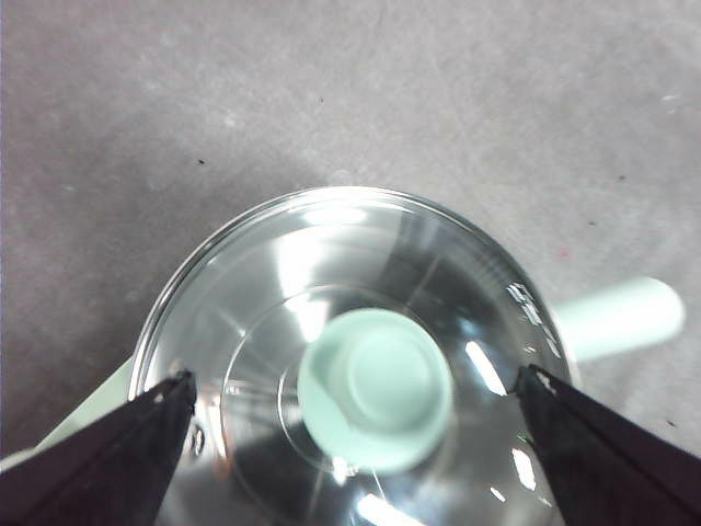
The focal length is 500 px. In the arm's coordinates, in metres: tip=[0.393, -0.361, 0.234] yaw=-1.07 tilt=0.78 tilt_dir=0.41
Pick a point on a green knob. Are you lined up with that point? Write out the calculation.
Green knob: at (378, 386)
Going straight down, the gripper lands at: (358, 391)
Error right in the image ≈ 0.005 m
Error up in the image ≈ 0.002 m
Image right, in the arm's axes = (cos(yaw), sin(yaw)) = (cos(-1.07), sin(-1.07)) = (0.480, -0.877)
Image up, in the arm's axes = (-sin(yaw), cos(yaw)) = (0.877, 0.480)
Move = error right × image right + error up × image up = 0.005 × (0.480, -0.877) + 0.002 × (0.877, 0.480) = (0.004, -0.003) m
Target = tip + move = (0.393, -0.361) + (0.004, -0.003) = (0.397, -0.364) m
Distance to move = √(0.004² + (-0.003)²) = 0.005 m
Lined up (within 0.02 m)? 0.005 < 0.02, so yes
